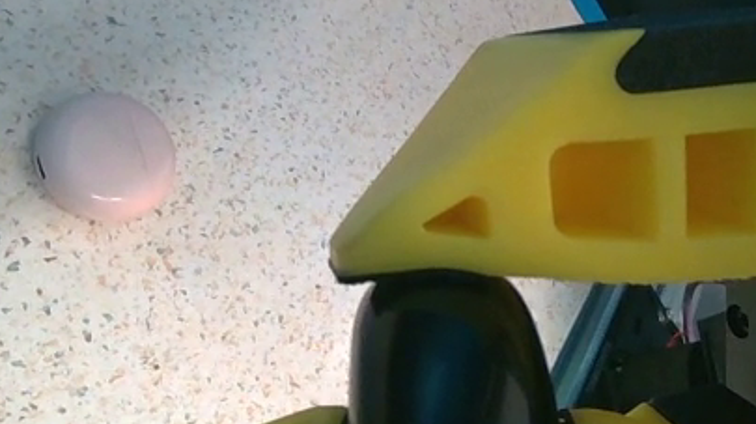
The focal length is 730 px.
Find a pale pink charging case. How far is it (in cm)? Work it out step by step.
Location: (103, 152)
Edges: (103, 94), (103, 221)
Apparent span = 221 - 94 = 127 px
Physical span ≈ 4.7 cm
Depth = focal length * physical span / apparent span = 730 * 4.7 / 127 = 27.0 cm
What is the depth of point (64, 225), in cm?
26.2
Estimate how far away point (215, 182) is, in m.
0.313
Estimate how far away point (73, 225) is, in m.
0.264
